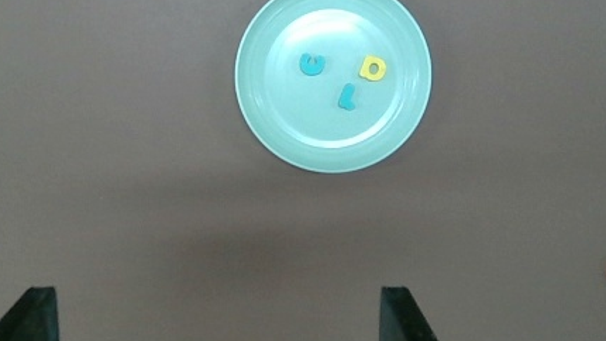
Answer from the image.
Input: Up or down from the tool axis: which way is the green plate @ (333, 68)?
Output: up
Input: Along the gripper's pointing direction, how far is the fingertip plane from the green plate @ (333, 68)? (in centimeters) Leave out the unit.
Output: 41.2
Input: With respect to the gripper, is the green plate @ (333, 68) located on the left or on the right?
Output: right
